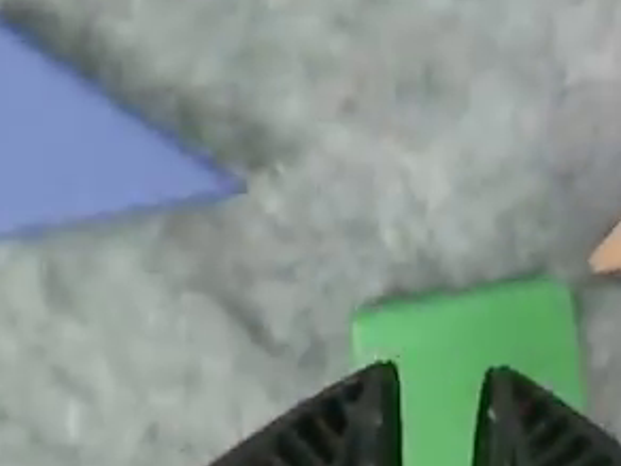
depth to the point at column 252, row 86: 0.155 m.
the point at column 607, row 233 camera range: 0.158 m.
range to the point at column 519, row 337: 0.151 m.
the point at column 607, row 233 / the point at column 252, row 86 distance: 0.063 m.
